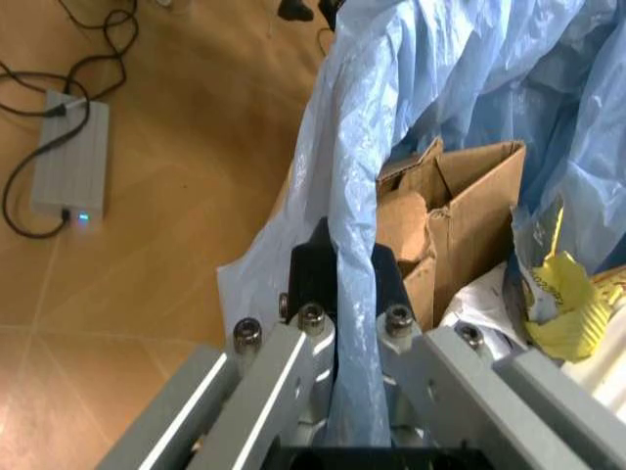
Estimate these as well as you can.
Q: which one is more distant the surface at (88, 367) or the surface at (168, 34)
A: the surface at (168, 34)
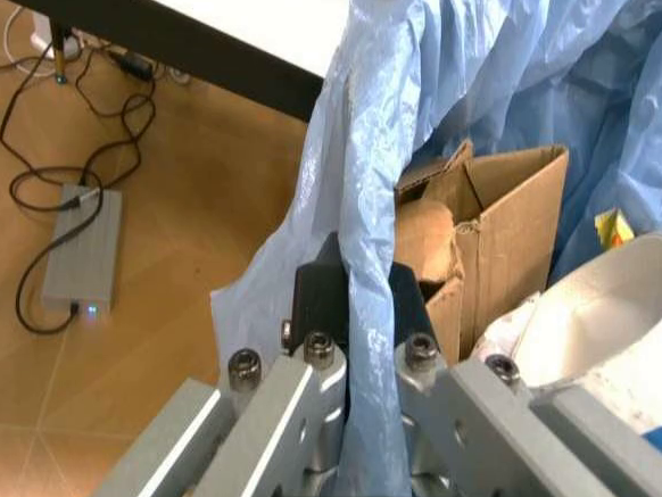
Q: which one is more distant the surface at (149, 394) or the surface at (167, 107)
A: the surface at (167, 107)
